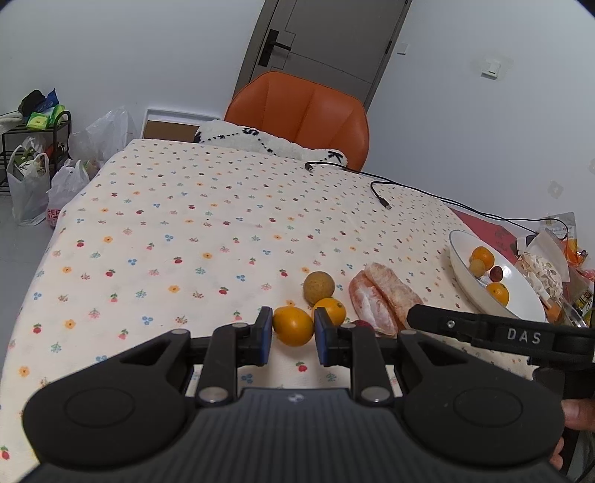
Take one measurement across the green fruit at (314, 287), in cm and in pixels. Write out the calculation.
True size ~ 2.6 cm
Edge pixels: (303, 293), (332, 278)
Size in the image = sqrt((332 - 303)**2 + (293 - 278)**2) = 33 px
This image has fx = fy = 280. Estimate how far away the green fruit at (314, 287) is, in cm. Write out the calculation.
Depth = focal length * true size / size in the image = 280 * 2.6 / 33 = 22.1 cm
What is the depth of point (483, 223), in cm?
70.2
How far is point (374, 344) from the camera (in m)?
0.088
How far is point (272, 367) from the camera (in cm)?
16.3
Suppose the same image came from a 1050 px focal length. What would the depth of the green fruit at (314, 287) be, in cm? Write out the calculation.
Depth = focal length * true size / size in the image = 1050 * 2.6 / 33 = 82.7 cm
